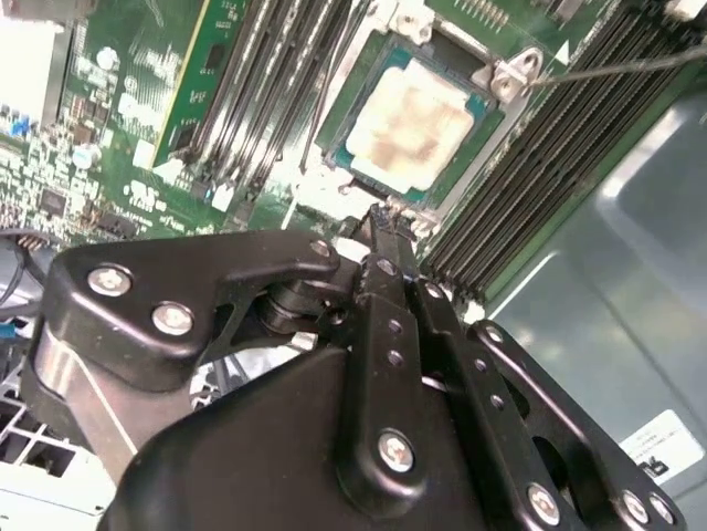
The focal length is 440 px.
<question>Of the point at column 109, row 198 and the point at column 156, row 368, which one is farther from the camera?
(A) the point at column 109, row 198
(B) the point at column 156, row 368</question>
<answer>(A) the point at column 109, row 198</answer>
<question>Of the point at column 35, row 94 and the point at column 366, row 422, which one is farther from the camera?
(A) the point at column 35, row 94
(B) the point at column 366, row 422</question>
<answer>(A) the point at column 35, row 94</answer>
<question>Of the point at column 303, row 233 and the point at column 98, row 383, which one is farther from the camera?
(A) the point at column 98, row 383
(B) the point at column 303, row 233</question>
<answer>(B) the point at column 303, row 233</answer>
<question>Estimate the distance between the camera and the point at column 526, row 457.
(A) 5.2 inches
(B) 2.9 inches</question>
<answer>(B) 2.9 inches</answer>
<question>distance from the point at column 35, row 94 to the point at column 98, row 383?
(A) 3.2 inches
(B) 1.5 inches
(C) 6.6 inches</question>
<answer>(C) 6.6 inches</answer>
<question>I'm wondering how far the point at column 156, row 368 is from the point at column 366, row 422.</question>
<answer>1.3 inches</answer>
